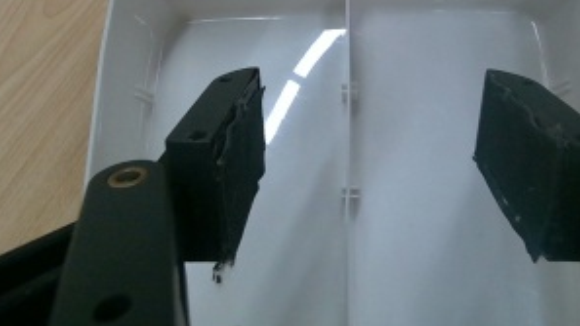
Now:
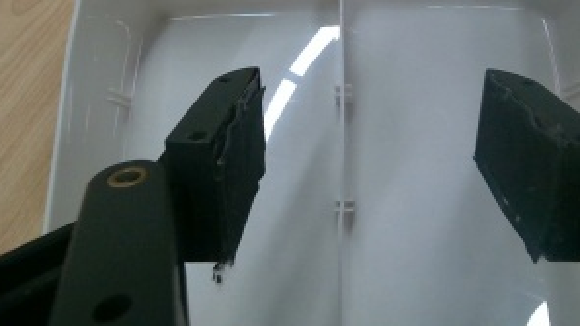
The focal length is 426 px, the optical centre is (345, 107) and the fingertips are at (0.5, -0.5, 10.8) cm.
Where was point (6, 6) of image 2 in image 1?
[39, 10]
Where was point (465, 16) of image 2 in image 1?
[462, 20]
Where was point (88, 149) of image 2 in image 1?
[118, 142]
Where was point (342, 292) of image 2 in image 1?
[348, 285]
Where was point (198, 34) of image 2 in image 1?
[215, 36]
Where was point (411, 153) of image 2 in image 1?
[411, 149]
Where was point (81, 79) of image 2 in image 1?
[111, 77]
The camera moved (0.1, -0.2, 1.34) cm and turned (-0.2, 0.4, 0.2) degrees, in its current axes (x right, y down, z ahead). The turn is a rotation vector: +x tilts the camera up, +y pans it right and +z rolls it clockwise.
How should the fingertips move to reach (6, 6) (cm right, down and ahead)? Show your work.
Match in image 1: (39, 10)
Lens distortion: small
Without the rotation = (39, 10) rotated by (0.2, -0.4, -0.2) degrees = (34, 9)
Shift in x = 34 - 6 = 28 px
Pixels from centre = 34 - 345 = -311 px
Depth = (focal length · move right - pixels from centre · move ahead) / shift = (426 · 0.1 - (-311) · 1.34) / 28 = (42.6 - (-416.74)) / 28 = 459.34 / 28 = 16.4 cm
Right of the camera = (x - centre x) · depth / focal length = (6 - 345) · 16.4 / 426 = -13.1 cm
Down from the camera = (y - centre y) · depth / focal length = (6 - 107) · 16.4 / 426 = -3.9 cm
Offset = (right, down, depth) - fingertips = (-13.1, -3.9, 16.4) - (0.5, -0.5, 10.8) = (-13.6, -3.4, 5.6) cm
If I closed now, would that point be between the fingertips? no
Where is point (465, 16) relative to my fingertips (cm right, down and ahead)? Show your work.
Match in image 1: (462, 20)
Lens distortion: small
Without the rotation = (462, 20) rotated by (0.2, -0.4, -0.2) degrees = (459, 18)
Shift in x = 459 - 465 = -6 px, too small to triangulate
Estimated depth ≈ 16.3 cm
Right of the camera = (x - centre x) · depth / focal length = (465 - 345) · 16.3 / 426 = 4.6 cm
Down from the camera = (y - centre y) · depth / focal length = (16 - 107) · 16.3 / 426 = -3.5 cm
Offset = (right, down, depth) - fingertips = (4.6, -3.5, 16.3) - (0.5, -0.5, 10.8) = (4.1, -3.0, 5.5) cm
If I closed now, would that point be between the fingertips? no
